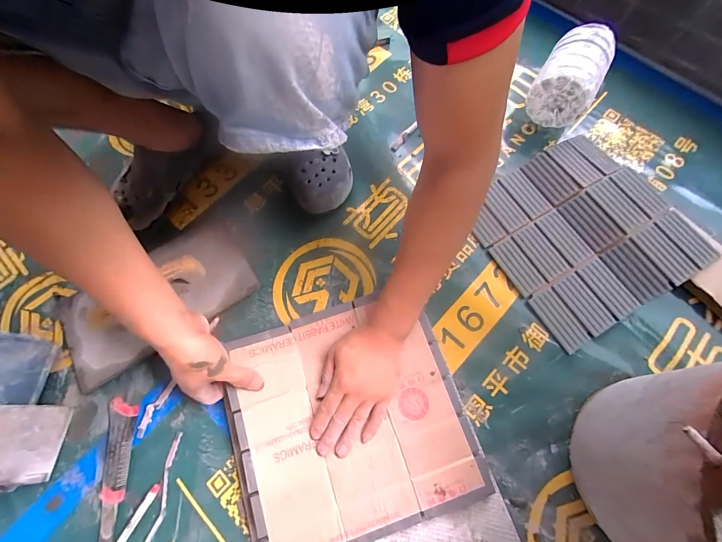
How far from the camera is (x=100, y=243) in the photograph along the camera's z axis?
29.7 cm

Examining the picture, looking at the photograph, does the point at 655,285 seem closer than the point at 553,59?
Yes

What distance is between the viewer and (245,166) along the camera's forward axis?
1.887ft

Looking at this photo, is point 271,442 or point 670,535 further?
point 271,442

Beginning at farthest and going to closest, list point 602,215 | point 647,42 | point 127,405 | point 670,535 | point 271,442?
point 647,42
point 602,215
point 127,405
point 271,442
point 670,535

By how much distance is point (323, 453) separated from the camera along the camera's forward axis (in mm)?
411

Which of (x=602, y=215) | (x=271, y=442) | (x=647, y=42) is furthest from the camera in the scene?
(x=647, y=42)

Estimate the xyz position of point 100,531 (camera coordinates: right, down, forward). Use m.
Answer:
(-0.341, 0.341, 0.413)

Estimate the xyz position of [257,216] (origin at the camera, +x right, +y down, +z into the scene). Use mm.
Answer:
(-182, -96, 554)

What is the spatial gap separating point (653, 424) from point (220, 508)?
0.515 metres

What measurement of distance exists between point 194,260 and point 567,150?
2.197 ft

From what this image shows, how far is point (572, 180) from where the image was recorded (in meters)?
0.538

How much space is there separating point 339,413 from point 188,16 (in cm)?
40.0

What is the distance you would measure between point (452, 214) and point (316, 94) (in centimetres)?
19.1

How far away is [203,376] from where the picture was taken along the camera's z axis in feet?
1.189

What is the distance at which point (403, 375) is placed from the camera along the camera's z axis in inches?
17.48

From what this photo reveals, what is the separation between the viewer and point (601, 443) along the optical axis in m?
0.374

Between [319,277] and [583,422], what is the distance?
0.431 metres

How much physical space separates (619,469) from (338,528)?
1.050ft

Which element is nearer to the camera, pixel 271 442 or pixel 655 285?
pixel 271 442

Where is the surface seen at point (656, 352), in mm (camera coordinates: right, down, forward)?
(438, 121, 467)

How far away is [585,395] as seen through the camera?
1.485 ft

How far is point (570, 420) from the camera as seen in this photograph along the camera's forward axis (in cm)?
44.5
